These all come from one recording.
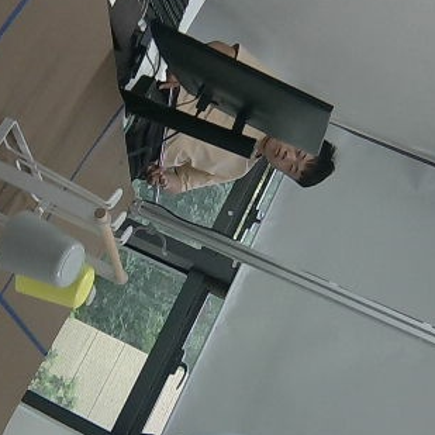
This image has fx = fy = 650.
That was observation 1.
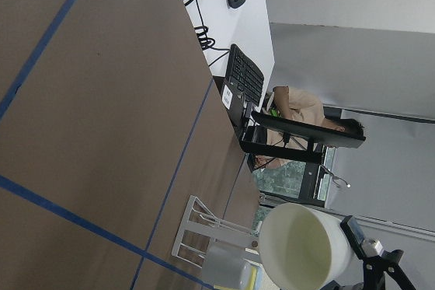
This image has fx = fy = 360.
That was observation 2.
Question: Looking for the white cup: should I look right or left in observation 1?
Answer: Left

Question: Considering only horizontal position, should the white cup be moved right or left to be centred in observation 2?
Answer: Left

